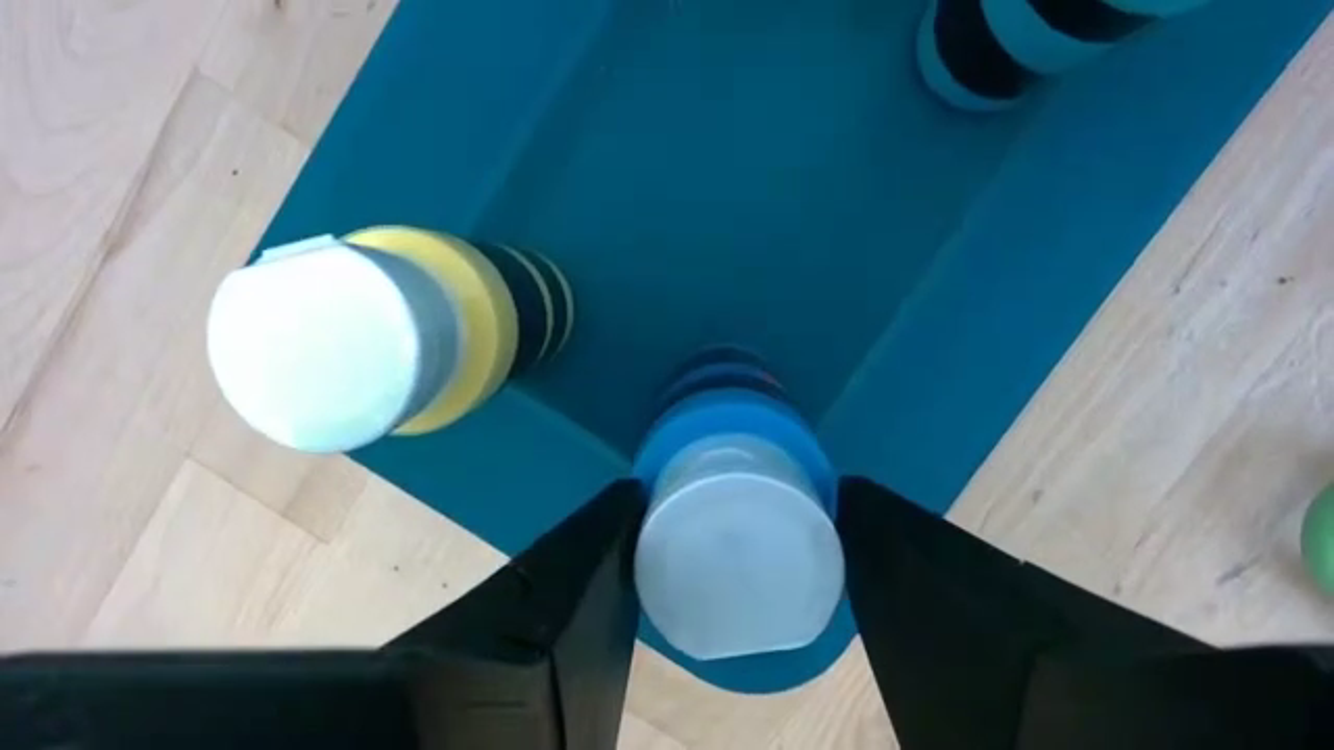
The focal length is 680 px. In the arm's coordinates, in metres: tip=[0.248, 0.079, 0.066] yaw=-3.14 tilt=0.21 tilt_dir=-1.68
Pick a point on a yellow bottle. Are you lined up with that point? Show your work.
Yellow bottle: at (397, 332)
Going straight down, the gripper lands at: (734, 499)
Error right in the image ≈ -0.044 m
Error up in the image ≈ 0.029 m
Image right, in the arm's axes = (cos(yaw), sin(yaw)) = (cos(-3.14), sin(-3.14)) = (-1.000, -0.002)
Image up, in the arm's axes = (-sin(yaw), cos(yaw)) = (0.002, -1.000)
Move = error right · image right + error up · image up = -0.044 · (-1.000, -0.002) + 0.029 · (0.002, -1.000) = (0.044, -0.029) m
Target = tip + move = (0.248, 0.079) + (0.044, -0.029) = (0.292, 0.050) m
Length of the move = √(0.044² + (-0.029)²) = 0.053 m
Lined up (within 0.02 m)? 0.053 ≥ 0.02, so no
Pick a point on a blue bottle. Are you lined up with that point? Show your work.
Blue bottle: at (728, 519)
Going straight down, the gripper lands at: (734, 499)
Error right in the image ≈ -0.004 m
Error up in the image ≈ 0.005 m (as if seen from straight overhead; perspective puts the point's pixel below the landing spot)
Image right, in the arm's axes = (cos(yaw), sin(yaw)) = (cos(-3.14), sin(-3.14)) = (-1.000, -0.002)
Image up, in the arm's axes = (-sin(yaw), cos(yaw)) = (0.002, -1.000)
Move = error right · image right + error up · image up = -0.004 · (-1.000, -0.002) + 0.005 · (0.002, -1.000) = (0.004, -0.005) m
Target = tip + move = (0.248, 0.079) + (0.004, -0.005) = (0.252, 0.074) m
Length of the move = √(0.004² + (-0.005)²) = 0.006 m
Lined up (within 0.02 m)? 0.006 < 0.02, so yes
